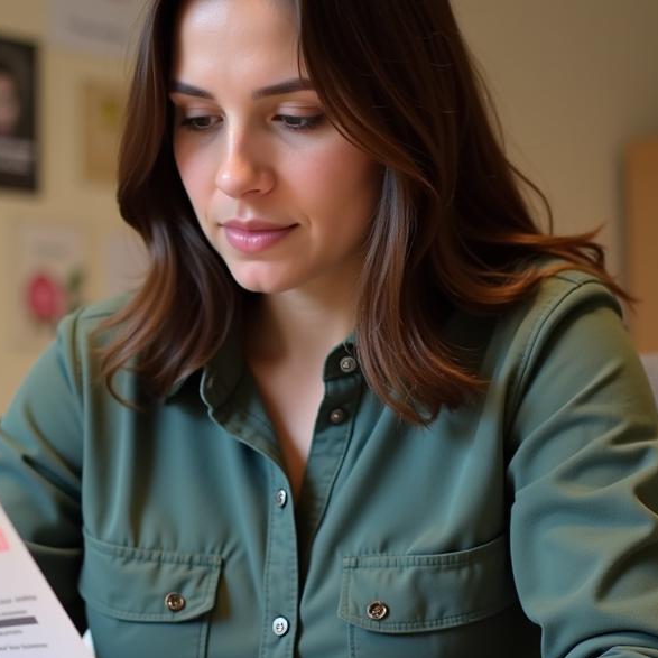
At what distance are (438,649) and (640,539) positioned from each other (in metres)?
0.21

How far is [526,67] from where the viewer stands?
14.8 ft

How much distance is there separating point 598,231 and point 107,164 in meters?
2.15

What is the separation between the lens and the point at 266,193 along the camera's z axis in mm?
1323

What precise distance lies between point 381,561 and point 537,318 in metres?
0.23

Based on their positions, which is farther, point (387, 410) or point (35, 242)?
point (35, 242)

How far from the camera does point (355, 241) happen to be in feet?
4.60

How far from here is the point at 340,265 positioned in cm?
145

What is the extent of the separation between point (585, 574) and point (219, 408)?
0.39 meters

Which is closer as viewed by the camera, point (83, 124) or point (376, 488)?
point (376, 488)

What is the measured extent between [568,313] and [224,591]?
1.17 feet

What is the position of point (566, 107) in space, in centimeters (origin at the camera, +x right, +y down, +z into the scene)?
(65, -60, 463)

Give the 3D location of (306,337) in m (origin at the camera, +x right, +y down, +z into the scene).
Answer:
(-0.02, 0.01, 1.48)

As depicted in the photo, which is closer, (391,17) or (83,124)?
(391,17)

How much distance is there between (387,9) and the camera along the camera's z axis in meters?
1.33

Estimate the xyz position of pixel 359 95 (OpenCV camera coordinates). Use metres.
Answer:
(0.02, -0.18, 1.31)

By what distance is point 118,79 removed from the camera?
3.54m

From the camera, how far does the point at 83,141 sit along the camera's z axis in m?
3.45

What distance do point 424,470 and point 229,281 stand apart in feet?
0.89

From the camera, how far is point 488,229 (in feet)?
4.80

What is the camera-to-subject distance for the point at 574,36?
467 cm
